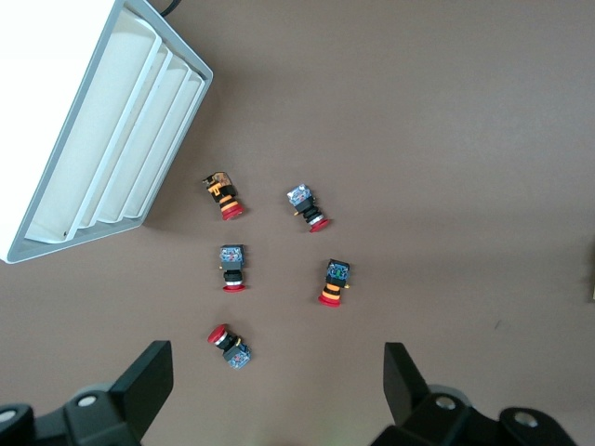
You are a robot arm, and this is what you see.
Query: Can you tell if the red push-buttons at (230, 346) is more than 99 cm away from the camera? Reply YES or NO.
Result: NO
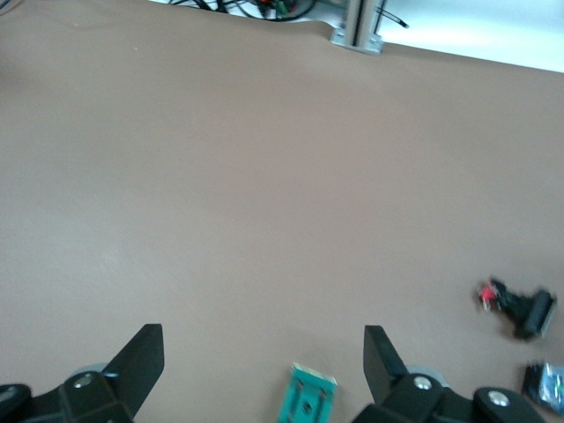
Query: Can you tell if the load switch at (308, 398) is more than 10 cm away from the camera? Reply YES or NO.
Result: YES
